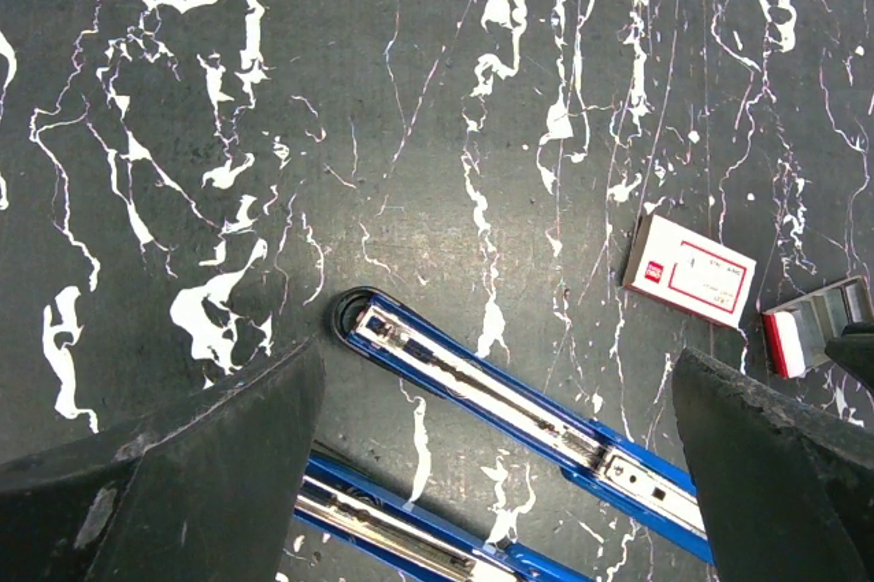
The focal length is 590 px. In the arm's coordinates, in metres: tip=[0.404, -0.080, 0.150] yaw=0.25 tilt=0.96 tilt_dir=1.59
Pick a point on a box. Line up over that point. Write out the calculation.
Box: pixel (685, 271)
Where the gripper would land: (416, 336)
Error right in the image ≈ 0.142 m
Error up in the image ≈ 0.032 m
Image right, in the arm's axes = (cos(yaw), sin(yaw)) = (cos(0.25), sin(0.25)) = (0.969, 0.247)
Image up, in the arm's axes = (-sin(yaw), cos(yaw)) = (-0.247, 0.969)
Move = error right * image right + error up * image up = 0.142 * (0.969, 0.247) + 0.032 * (-0.247, 0.969) = (0.130, 0.066) m
Target = tip + move = (0.404, -0.080) + (0.130, 0.066) = (0.534, -0.014) m
Length of the move = sqrt(0.130^2 + 0.066^2) = 0.146 m
Already lined up (within 0.02 m)? 0.146 >= 0.02, so no
